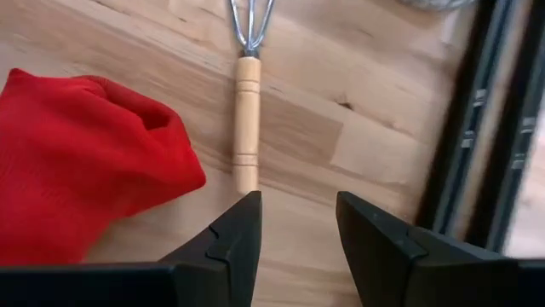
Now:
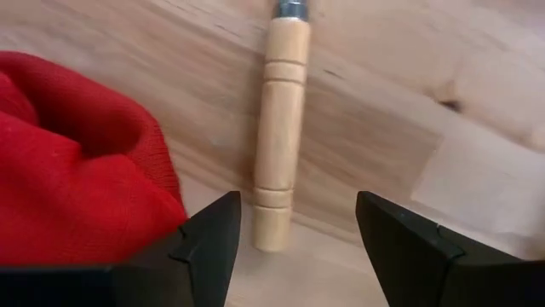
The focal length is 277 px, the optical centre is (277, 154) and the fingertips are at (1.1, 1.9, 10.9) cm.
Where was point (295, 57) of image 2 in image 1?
[254, 78]
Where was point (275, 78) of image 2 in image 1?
[243, 89]
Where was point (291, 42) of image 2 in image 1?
[251, 70]
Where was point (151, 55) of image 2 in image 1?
[164, 79]
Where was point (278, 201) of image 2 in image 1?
[250, 162]
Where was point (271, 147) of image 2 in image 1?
[242, 130]
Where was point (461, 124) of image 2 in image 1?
[354, 116]
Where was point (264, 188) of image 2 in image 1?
[240, 155]
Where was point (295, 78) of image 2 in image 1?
[254, 90]
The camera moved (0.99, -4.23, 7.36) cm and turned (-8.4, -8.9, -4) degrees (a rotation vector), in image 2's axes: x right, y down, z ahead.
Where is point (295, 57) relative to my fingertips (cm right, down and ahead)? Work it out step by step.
Match in image 1: (254, 78)
Lens distortion: small
Corrected for the turn = (254, 78) rotated by (8.4, 8.9, 4) degrees = (304, 32)
Parallax in y = 32 − 57 = -25 px
Pixels from centre = 32 − 154 = -122 px
Depth = (focal length × move down − pixels from centre × move ahead) ÷ parallax = (277 × (-4.23) − (-122) × 7.36) ÷ (-25) = (-1171.71 − (-897.92)) ÷ (-25) = -273.79 ÷ (-25) = 11.0 cm
Right of the camera = (x − centre x) × depth ÷ focal length = (295 − 277) × 11.0 ÷ 277 = 0.7 cm
Down from the camera = (y − centre y) × depth ÷ focal length = (57 − 154) × 11.0 ÷ 277 = -3.9 cm
Offset = (right, down, depth) − fingertips = (0.7, -3.9, 11.0) − (1.1, 1.9, 10.9) = (-0.4, -5.8, 0.1) cm
Would closing now pinch that exact spot? no
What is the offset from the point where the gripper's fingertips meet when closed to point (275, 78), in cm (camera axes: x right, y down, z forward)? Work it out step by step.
Match in image 1: (243, 89)
Lens distortion: small
Corrected for the turn = (243, 89) rotated by (8.4, 8.9, 4) degrees = (292, 44)
Parallax in y = 44 − 78 = -34 px
Pixels from centre = 44 − 154 = -110 px
Depth = (focal length × move down − pixels from centre × move ahead) ÷ parallax = (277 × (-4.23) − (-110) × 7.36) ÷ (-34) = (-1171.71 − (-809.6)) ÷ (-34) = -362.11 ÷ (-34) = 10.7 cm
Right of the camera = (x − centre x) × depth ÷ focal length = (275 − 277) × 10.7 ÷ 277 = -0.1 cm
Down from the camera = (y − centre y) × depth ÷ focal length = (78 − 154) × 10.7 ÷ 277 = -2.9 cm
Offset = (right, down, depth) − fingertips = (-0.1, -2.9, 10.7) − (1.1, 1.9, 10.9) = (-1.2, -4.8, -0.2) cm
Would closing now pinch that exact spot? no
